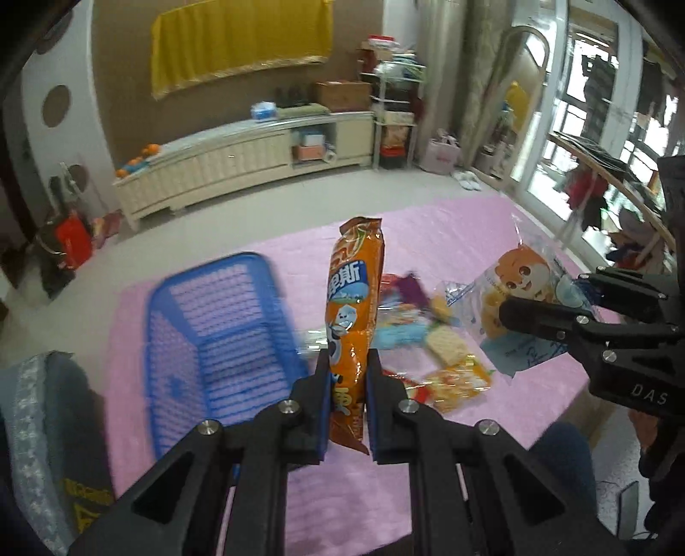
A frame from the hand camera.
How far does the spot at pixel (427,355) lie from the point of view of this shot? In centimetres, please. The depth is 36.6 centimetres.
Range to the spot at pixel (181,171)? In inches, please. It's about 46.1 inches away.
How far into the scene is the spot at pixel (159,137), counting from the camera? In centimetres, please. Its depth is about 118.7 centimetres.
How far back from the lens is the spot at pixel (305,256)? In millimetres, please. 495 millimetres.
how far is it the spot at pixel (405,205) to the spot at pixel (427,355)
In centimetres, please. Just about 123.5 centimetres.
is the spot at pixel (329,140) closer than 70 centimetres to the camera no
